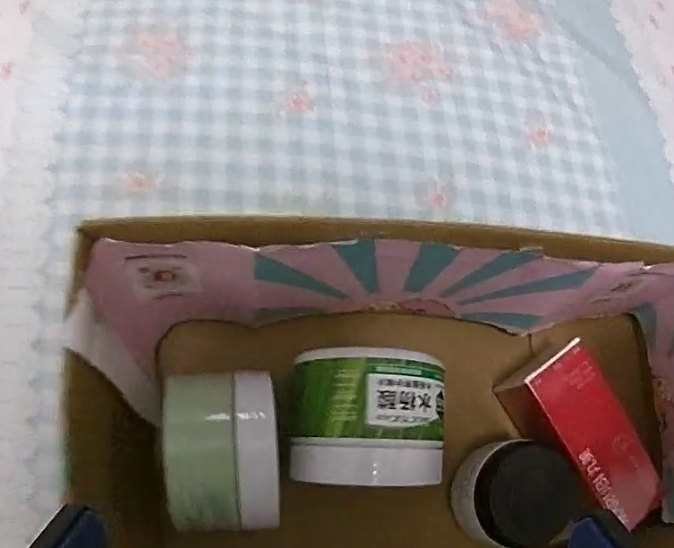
Which sits closer to the camera, point (254, 485) or point (245, 33), in this frame?
Point (254, 485).
Tell me the distance between the camera and the green-labelled tub. I need it in centimetres.
21.1 cm.
